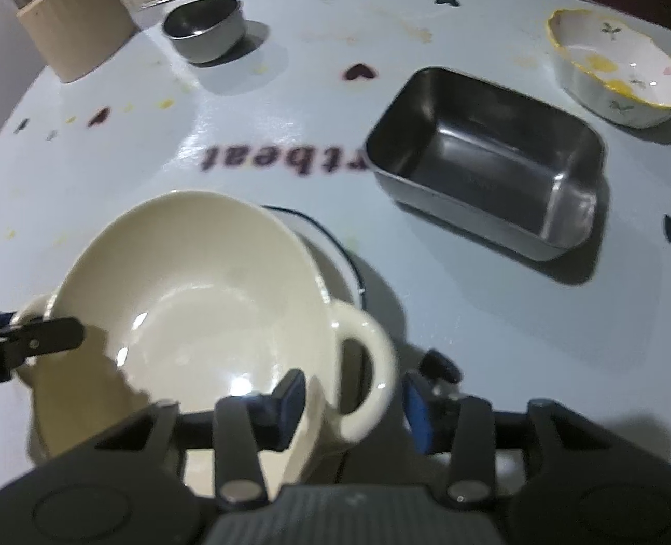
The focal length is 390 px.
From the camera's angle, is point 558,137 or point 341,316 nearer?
point 341,316

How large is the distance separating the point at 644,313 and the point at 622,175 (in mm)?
112

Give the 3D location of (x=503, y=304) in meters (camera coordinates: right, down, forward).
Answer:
(0.098, 0.018, 0.211)

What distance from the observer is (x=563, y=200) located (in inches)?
8.82

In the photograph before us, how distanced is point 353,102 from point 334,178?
0.263 feet

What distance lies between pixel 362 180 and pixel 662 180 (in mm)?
250

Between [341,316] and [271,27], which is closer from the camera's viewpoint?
[341,316]

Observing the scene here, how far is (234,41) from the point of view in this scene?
0.34 meters

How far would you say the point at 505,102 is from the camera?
22.3 centimetres

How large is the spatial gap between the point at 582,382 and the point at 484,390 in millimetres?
63

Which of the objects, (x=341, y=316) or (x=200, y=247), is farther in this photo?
(x=200, y=247)

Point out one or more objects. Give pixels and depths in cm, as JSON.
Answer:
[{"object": "rectangular stainless steel tray", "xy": [485, 157], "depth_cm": 25.2}]

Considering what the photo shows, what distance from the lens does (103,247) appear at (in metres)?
0.20

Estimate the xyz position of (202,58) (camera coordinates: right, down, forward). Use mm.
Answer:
(-141, -224, 341)

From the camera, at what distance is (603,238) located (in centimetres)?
21.6

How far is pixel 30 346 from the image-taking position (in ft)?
0.50

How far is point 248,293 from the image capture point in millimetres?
207

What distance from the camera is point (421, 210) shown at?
239 millimetres
